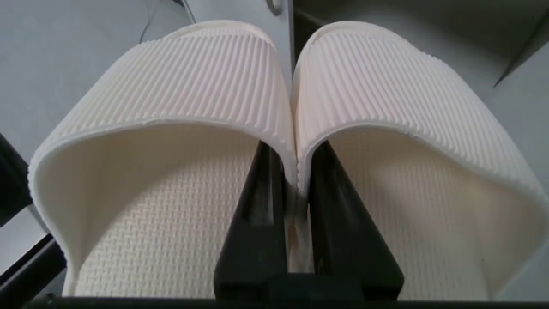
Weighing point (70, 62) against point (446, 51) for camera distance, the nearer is point (446, 51).
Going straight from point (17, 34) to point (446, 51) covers 2.00 m.
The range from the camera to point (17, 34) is 1.50 m.
